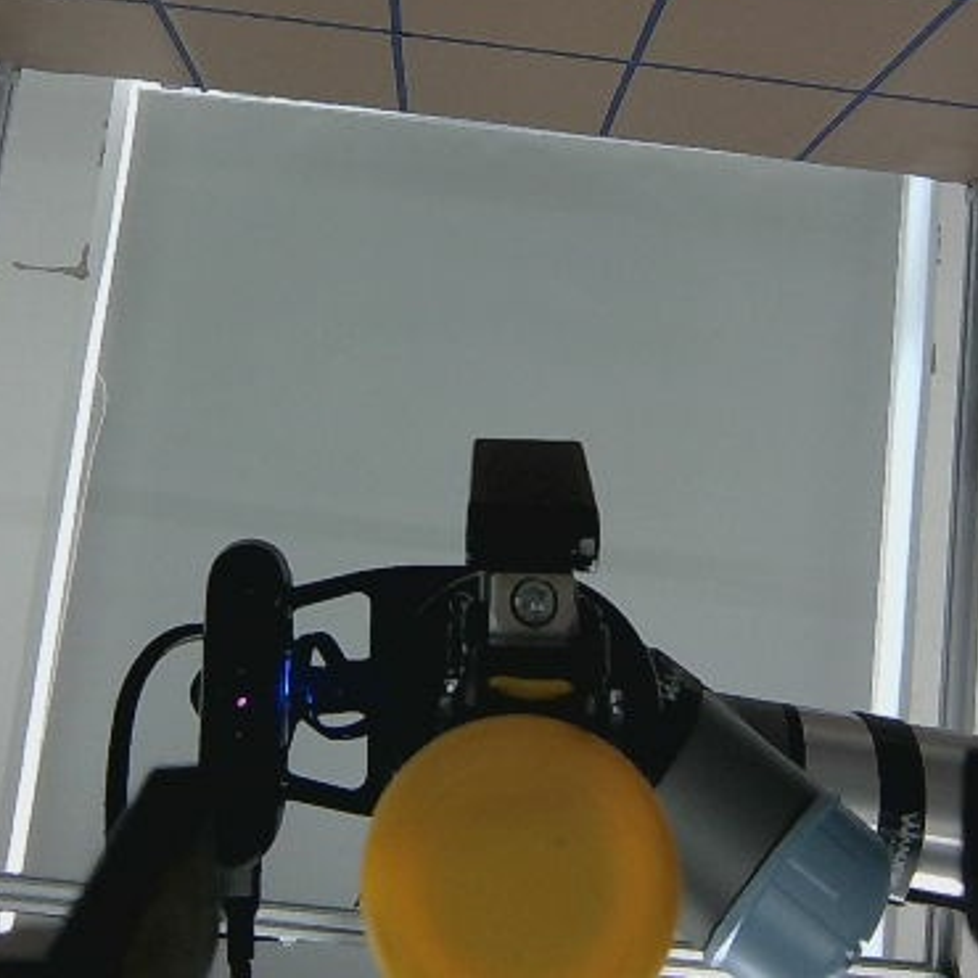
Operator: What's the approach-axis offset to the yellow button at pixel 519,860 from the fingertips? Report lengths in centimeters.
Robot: That'd be 8.9 cm.
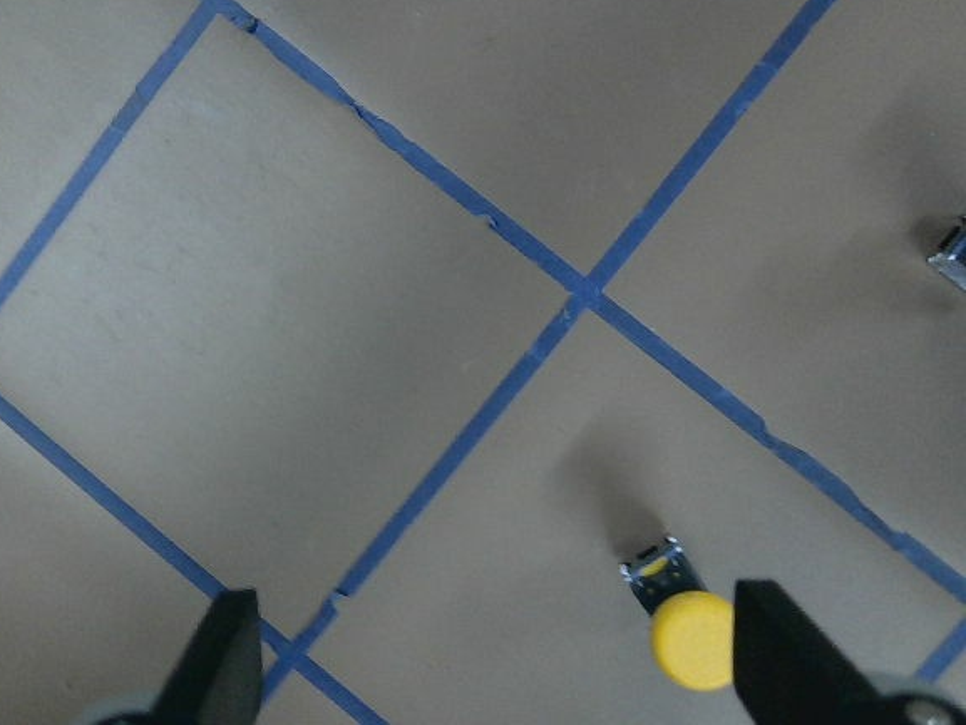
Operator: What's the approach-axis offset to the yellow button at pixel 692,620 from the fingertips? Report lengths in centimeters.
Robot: That'd be 15.4 cm.
